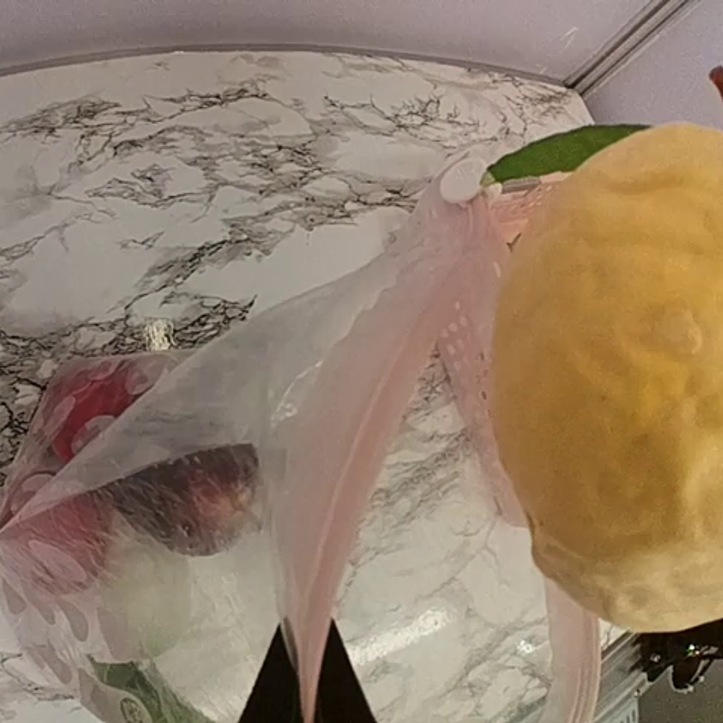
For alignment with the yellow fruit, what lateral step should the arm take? Right by 3.3 centimetres.
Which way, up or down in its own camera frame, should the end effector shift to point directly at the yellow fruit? Up.
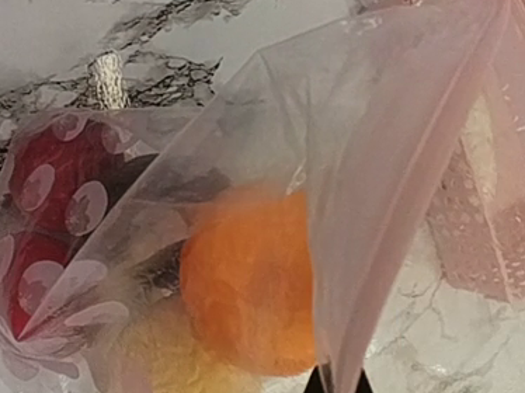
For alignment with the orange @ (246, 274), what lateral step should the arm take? Left by 3.1 centimetres.
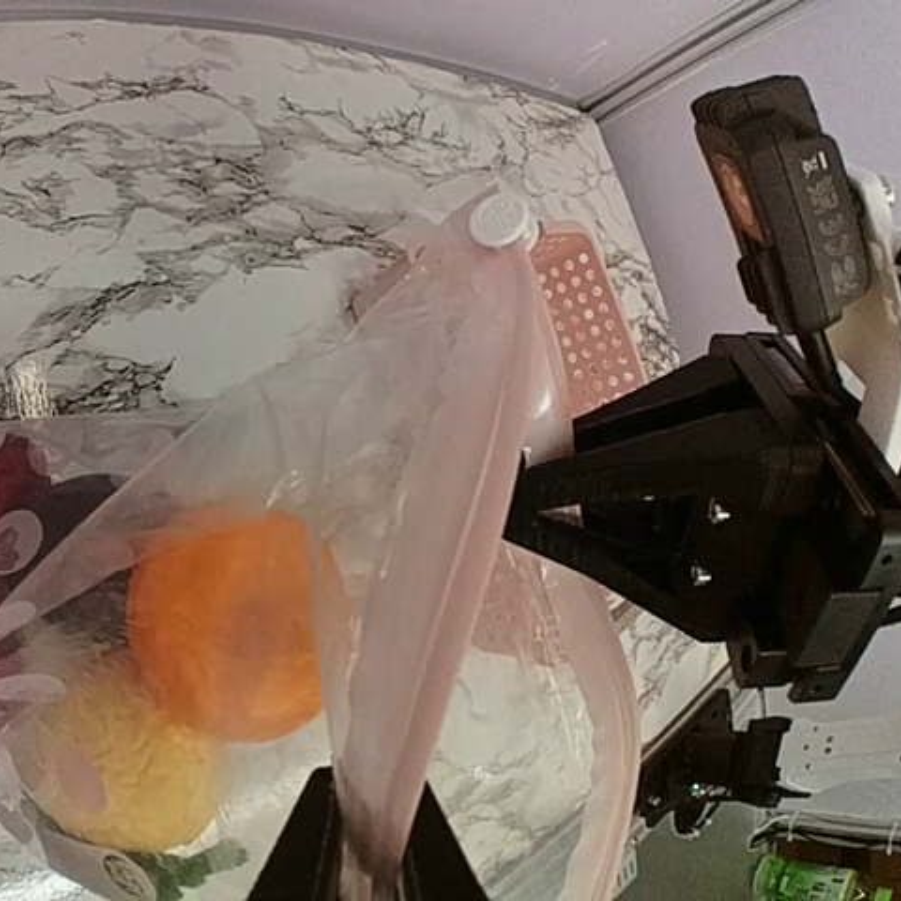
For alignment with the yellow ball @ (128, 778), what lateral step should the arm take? Left by 7.9 centimetres.
